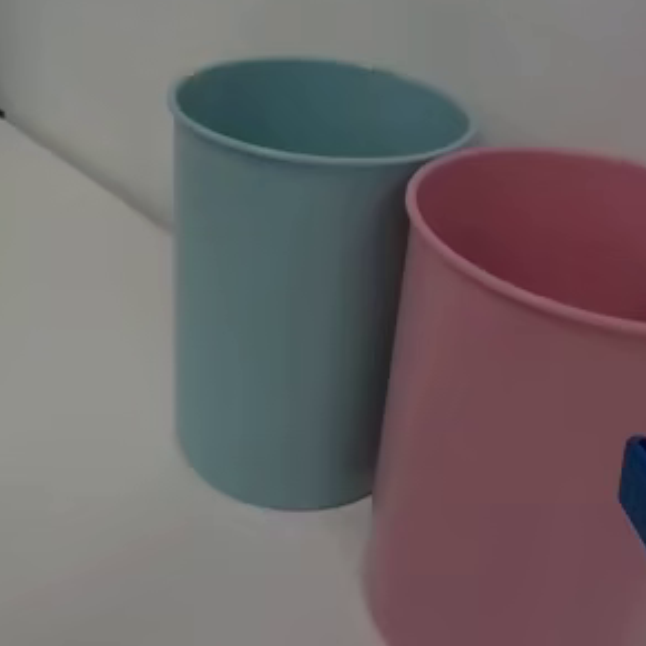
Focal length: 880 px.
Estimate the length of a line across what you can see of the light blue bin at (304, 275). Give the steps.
Actual size: about 26.6 cm
Edges: (323, 61), (323, 509)
Apparent size = 509 - 61 = 448 px
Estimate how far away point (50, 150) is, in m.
0.945
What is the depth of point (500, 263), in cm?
44.8
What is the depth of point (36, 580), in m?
0.445
